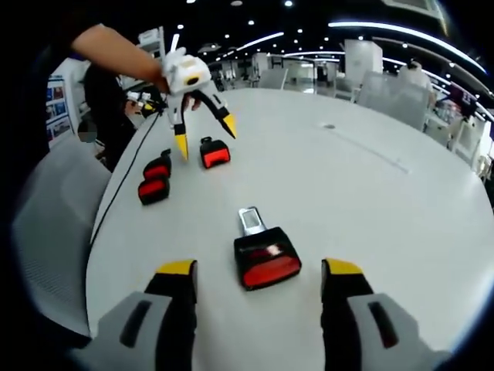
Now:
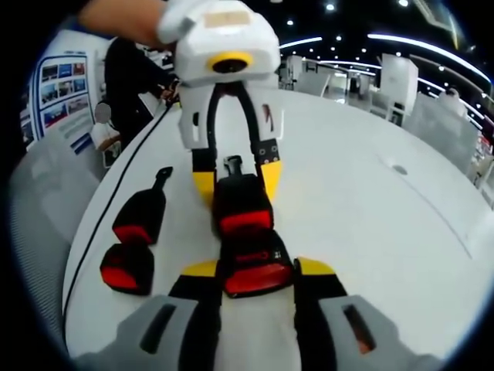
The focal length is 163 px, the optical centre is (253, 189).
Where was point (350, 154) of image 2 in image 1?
[289, 124]
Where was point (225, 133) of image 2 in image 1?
[202, 126]
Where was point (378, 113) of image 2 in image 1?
[343, 96]
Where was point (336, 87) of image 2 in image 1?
[304, 78]
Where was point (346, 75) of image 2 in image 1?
[312, 65]
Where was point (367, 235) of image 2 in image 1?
[289, 156]
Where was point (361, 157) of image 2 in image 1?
[297, 124]
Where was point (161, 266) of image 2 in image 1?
[173, 185]
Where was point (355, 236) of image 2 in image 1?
[280, 157]
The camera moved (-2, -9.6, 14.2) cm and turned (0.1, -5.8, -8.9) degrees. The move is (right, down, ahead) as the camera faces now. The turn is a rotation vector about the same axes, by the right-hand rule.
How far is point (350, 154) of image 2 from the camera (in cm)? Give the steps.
Same point in image 1: (289, 124)
Lens distortion: too large to triangulate
Depth by eye ≈ 27.8 cm
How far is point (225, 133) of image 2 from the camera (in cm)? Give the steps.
Same point in image 1: (202, 126)
Lens distortion: too large to triangulate
Depth by eye ≈ 37.5 cm
